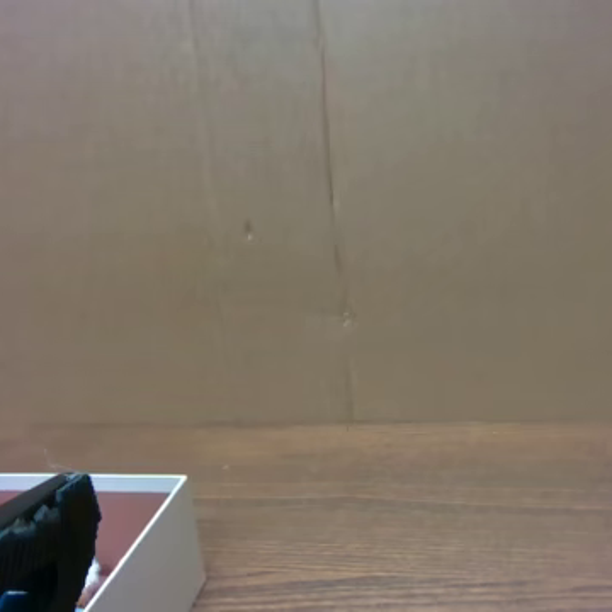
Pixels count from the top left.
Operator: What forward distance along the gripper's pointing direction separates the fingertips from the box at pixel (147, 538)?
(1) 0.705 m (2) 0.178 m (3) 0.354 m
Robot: 2
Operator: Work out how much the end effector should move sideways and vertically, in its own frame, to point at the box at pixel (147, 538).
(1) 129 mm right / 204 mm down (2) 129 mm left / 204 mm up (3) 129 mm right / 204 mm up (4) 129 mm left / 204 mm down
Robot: 4
